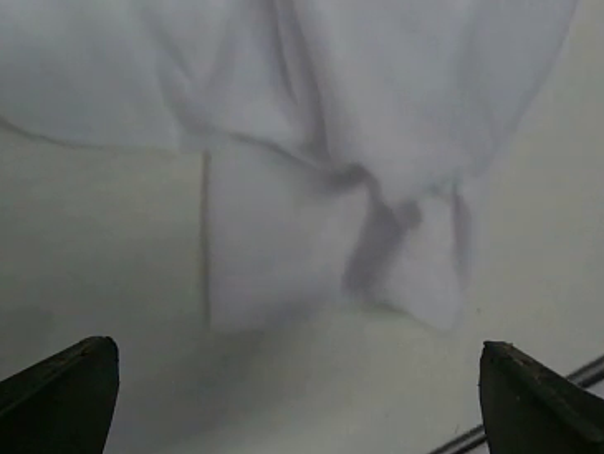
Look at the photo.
**Question:** How far is the white cloth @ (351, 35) in front of your fingers, counting only the gripper's forward direction? No need to be exact. Write numbers in words.
**Answer:** eleven centimetres

**Question:** Within 4 centimetres, is the end effector aimed at the white cloth? Answer yes or no.
**Answer:** yes

